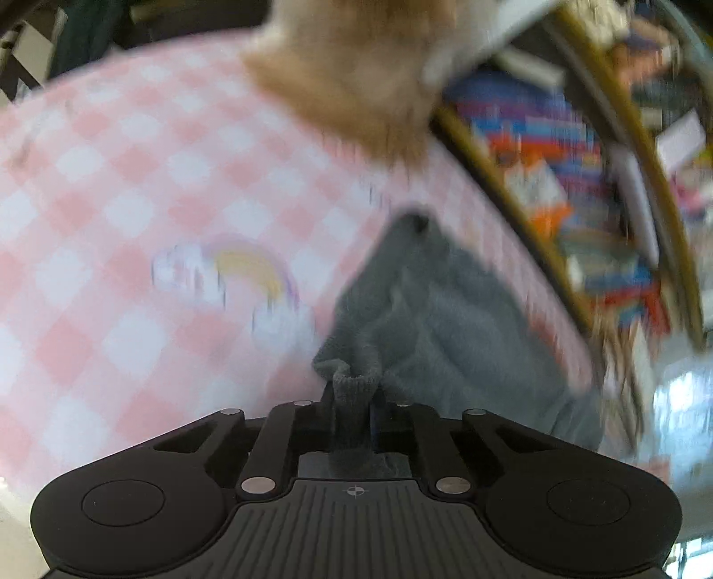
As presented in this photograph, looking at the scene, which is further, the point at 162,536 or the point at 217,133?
the point at 217,133

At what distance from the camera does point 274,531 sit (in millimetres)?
46

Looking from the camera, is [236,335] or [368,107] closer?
[236,335]

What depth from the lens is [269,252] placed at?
0.626 ft

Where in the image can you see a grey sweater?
[428,312]

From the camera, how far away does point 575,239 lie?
0.565 metres

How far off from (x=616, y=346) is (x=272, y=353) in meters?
0.738

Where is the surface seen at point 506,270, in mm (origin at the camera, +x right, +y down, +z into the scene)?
(216, -55, 445)

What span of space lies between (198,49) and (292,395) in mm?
317

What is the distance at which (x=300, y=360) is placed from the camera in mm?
177

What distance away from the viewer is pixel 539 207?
1.652 feet

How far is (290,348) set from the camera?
0.176 m

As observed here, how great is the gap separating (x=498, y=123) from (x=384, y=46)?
33.1 cm

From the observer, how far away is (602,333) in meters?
0.608

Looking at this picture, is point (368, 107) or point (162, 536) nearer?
point (162, 536)

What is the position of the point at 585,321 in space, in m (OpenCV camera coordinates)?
(0.505, 0.028, 0.610)

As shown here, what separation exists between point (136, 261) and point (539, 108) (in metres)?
0.603

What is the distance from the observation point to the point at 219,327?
0.154 m

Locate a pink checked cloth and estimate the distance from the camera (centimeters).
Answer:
(134, 187), 14.5 centimeters
